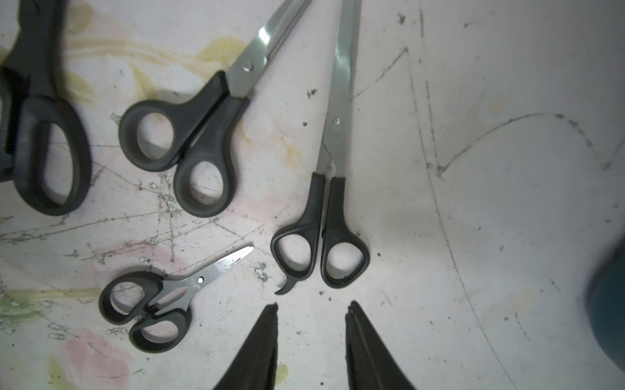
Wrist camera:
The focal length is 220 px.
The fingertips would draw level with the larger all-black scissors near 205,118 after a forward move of 5 centimeters.
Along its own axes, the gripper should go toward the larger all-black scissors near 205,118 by 5 centimeters left and 7 centimeters up.
